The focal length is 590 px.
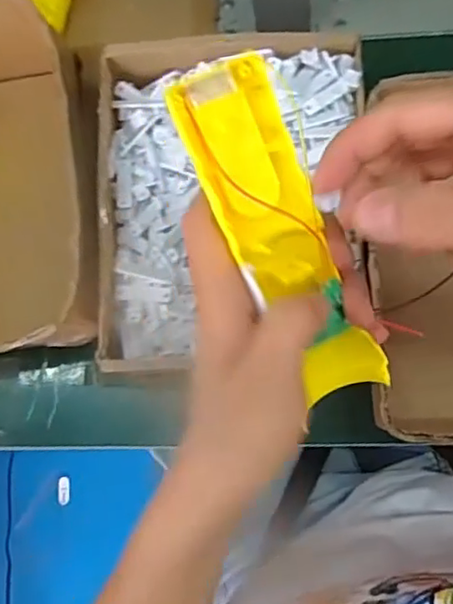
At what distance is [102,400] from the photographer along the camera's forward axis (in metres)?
0.44

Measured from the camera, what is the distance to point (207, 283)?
25.4cm

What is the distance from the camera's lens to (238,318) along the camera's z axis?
0.802 ft

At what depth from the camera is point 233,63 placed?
0.25 meters

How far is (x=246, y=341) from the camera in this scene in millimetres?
237

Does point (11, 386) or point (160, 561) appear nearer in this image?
point (160, 561)

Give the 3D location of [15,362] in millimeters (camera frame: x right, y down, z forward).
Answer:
(-156, 45, 448)

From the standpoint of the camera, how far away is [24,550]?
3.669ft

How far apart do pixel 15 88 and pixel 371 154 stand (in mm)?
331

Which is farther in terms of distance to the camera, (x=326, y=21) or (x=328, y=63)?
(x=326, y=21)

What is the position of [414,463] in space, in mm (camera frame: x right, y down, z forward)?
(173, 148, 535)

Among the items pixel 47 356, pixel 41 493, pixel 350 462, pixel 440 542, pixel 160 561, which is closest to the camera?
pixel 160 561

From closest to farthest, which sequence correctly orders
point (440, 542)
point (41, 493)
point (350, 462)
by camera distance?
point (440, 542)
point (350, 462)
point (41, 493)

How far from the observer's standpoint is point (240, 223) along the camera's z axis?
0.835ft

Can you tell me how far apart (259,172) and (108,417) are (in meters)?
0.26

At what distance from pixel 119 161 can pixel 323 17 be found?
0.19 meters

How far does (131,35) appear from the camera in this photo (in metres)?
0.46

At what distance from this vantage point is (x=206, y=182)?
0.807 feet

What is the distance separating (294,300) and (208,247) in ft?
0.15

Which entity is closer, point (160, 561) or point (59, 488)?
point (160, 561)

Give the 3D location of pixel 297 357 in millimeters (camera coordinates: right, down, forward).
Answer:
(28, 22, 232)

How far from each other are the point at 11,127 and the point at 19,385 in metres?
0.20
